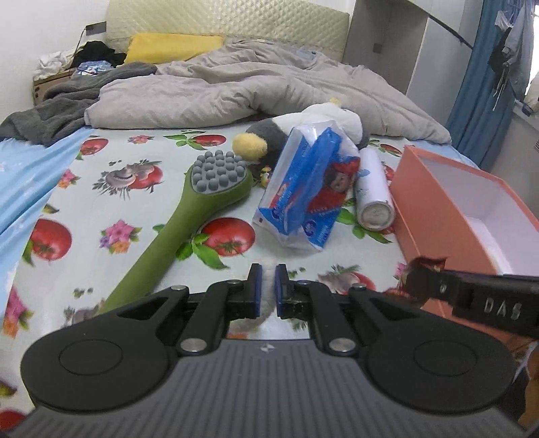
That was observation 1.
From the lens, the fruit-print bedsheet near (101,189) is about 339 mm away.
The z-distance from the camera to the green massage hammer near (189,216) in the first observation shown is 302 mm.
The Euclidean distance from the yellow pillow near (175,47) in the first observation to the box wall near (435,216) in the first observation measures 1617 mm.
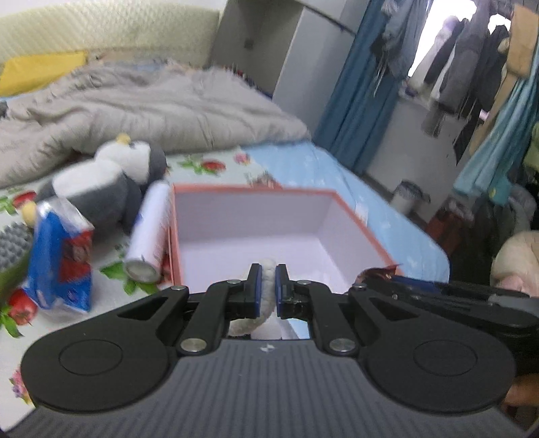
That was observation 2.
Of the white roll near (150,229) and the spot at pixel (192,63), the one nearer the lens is the white roll near (150,229).
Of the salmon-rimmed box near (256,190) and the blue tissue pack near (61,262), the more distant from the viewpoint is the salmon-rimmed box.
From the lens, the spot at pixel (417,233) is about 702 mm away.
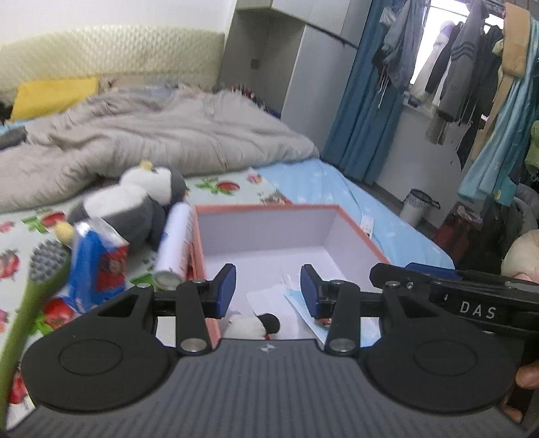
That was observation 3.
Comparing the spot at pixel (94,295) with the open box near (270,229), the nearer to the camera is the spot at pixel (94,295).
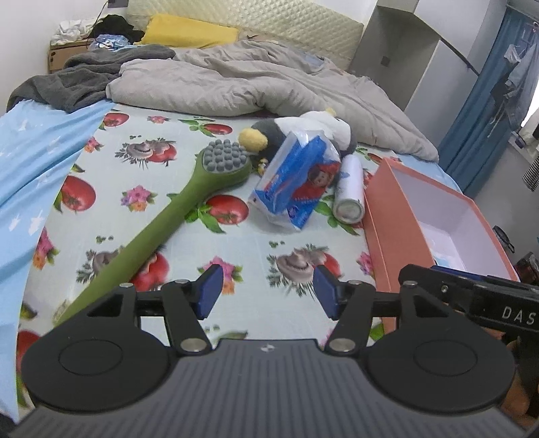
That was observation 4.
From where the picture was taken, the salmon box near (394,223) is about 370 mm away.
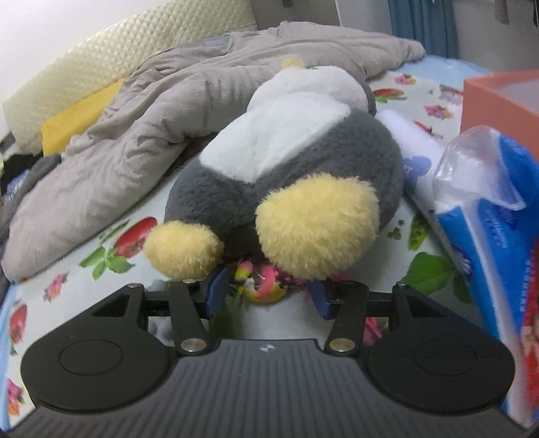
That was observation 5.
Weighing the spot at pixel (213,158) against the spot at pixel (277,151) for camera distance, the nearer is the spot at pixel (277,151).
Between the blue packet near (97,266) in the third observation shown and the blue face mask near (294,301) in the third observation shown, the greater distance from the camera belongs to the blue face mask.
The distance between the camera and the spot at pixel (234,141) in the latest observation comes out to 161 mm.
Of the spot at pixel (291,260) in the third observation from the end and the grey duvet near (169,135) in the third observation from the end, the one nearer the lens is the spot at pixel (291,260) in the third observation from the end.
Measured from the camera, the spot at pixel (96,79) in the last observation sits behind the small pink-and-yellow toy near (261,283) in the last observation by 935 mm.
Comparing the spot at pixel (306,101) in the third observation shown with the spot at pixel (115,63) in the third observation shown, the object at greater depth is the spot at pixel (306,101) in the third observation shown.
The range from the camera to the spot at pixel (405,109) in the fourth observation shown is 1748 mm.
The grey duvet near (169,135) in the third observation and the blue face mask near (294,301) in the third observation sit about 595 mm from each other.
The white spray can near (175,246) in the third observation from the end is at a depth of 425 mm.
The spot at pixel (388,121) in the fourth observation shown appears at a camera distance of 892 mm.
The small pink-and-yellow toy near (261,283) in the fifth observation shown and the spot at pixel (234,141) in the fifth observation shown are 92 mm apart.
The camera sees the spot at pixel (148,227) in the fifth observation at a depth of 261 mm.
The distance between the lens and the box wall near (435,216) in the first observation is 277 mm.
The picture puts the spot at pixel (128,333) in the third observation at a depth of 57 mm.
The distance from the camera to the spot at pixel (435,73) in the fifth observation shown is 449 mm.
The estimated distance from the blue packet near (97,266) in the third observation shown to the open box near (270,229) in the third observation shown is 328 mm.
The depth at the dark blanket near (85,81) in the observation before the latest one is 551 mm.
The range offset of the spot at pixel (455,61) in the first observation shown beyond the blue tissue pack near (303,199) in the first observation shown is 1170 mm.
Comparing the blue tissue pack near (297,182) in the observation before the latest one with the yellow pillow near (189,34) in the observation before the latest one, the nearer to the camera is the blue tissue pack.
